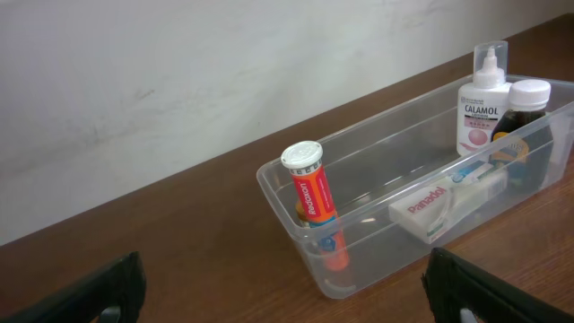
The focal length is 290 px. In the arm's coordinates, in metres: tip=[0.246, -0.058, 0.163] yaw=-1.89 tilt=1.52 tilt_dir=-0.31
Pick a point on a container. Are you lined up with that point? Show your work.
Container: pixel (389, 155)
Spot straight below the gripper: below the picture
Error right in the picture ~ 0.099 m
Error up in the picture ~ 0.256 m
Picture right, in the arm's axes = (cos(yaw), sin(yaw)) = (cos(-1.89), sin(-1.89)) = (-0.314, -0.949)
Picture up, in the arm's axes = (-sin(yaw), cos(yaw)) = (0.949, -0.314)
Move = error right * picture right + error up * picture up = 0.099 * (-0.314, -0.949) + 0.256 * (0.949, -0.314) = (0.212, -0.174) m
New position = tip + move = (0.246, -0.058) + (0.212, -0.174) = (0.458, -0.232) m
Distance to move = sqrt(0.212**2 + (-0.174)**2) = 0.274 m
Lined up (within 0.02 m)? 0.274 >= 0.02, so no
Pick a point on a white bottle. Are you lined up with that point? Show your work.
White bottle: pixel (482, 94)
Spot straight below the gripper: below the picture
Error right in the picture ~ 0.209 m
Error up in the picture ~ 0.256 m
Picture right, in the arm's axes = (cos(yaw), sin(yaw)) = (cos(-1.89), sin(-1.89)) = (-0.314, -0.949)
Picture up, in the arm's axes = (-sin(yaw), cos(yaw)) = (0.949, -0.314)
Move = error right * picture right + error up * picture up = 0.209 * (-0.314, -0.949) + 0.256 * (0.949, -0.314) = (0.177, -0.279) m
New position = tip + move = (0.246, -0.058) + (0.177, -0.279) = (0.423, -0.337) m
Distance to move = sqrt(0.177**2 + (-0.279)**2) = 0.330 m
Lined up (within 0.02 m)? 0.330 >= 0.02, so no
